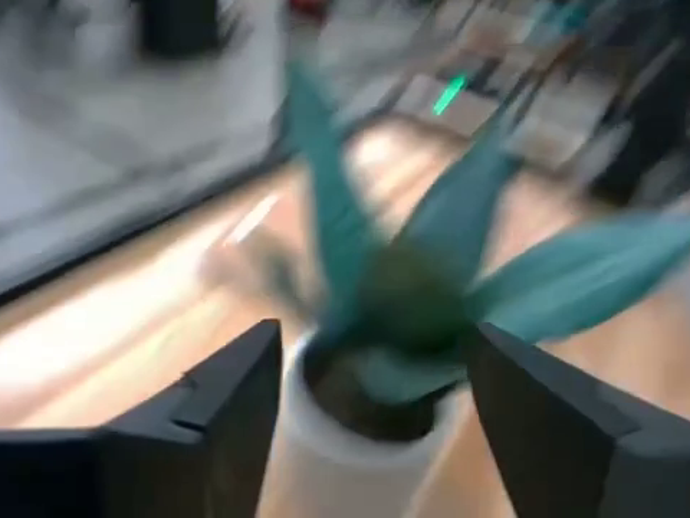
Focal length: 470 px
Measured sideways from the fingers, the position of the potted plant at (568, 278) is 7.7 centimetres to the right.
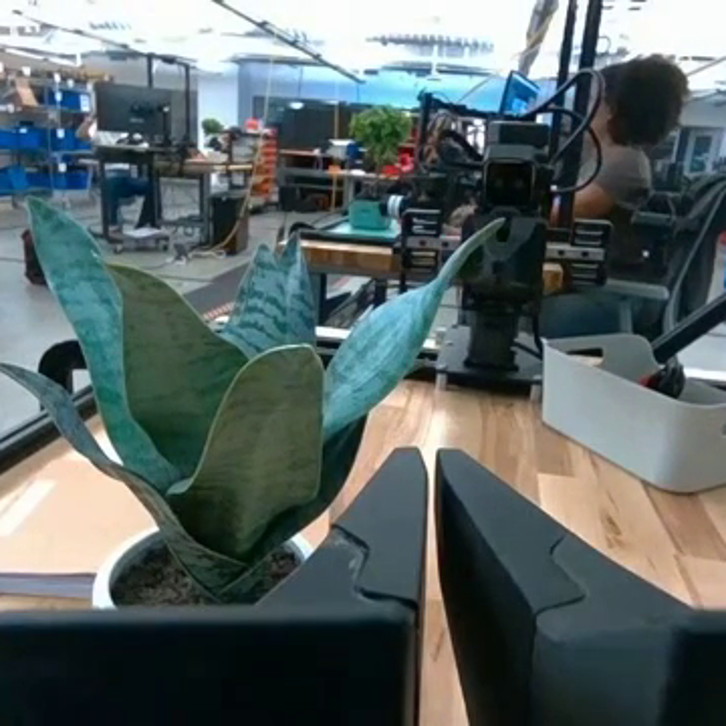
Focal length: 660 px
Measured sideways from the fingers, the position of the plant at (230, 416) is 5.7 centimetres to the left.
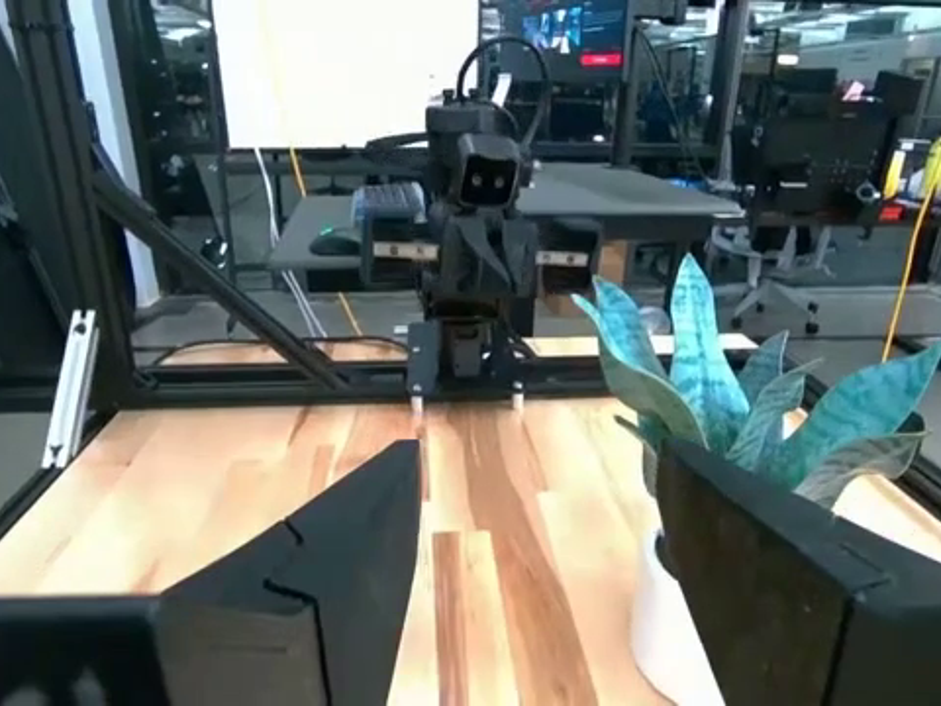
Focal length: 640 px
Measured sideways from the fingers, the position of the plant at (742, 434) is 10.9 centimetres to the right.
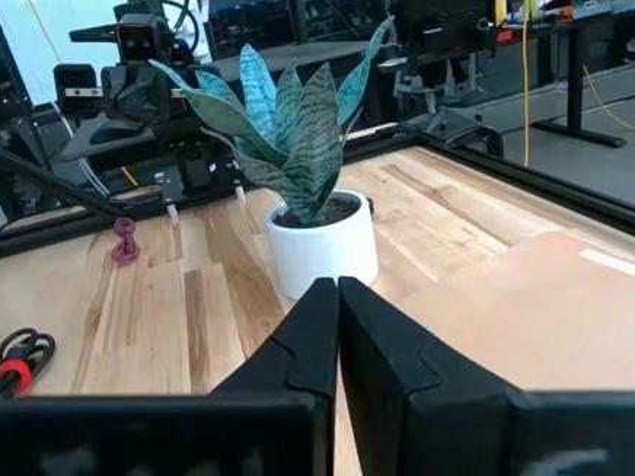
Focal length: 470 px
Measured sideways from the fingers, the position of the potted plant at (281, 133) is 2.2 centimetres to the left.
